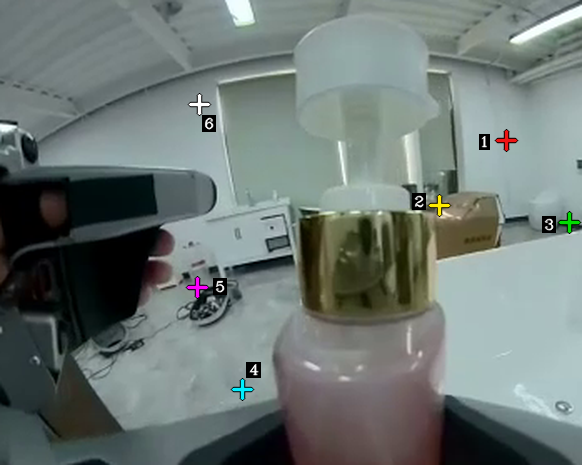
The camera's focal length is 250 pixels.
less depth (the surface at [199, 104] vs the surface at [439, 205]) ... the surface at [439, 205]
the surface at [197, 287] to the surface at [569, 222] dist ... 5.72 metres
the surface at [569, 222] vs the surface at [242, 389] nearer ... the surface at [242, 389]
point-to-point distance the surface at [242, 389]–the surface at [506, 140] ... 5.05 metres
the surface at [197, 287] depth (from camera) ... 3.30 metres
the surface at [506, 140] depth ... 3.26 metres
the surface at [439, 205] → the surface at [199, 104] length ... 3.54 metres
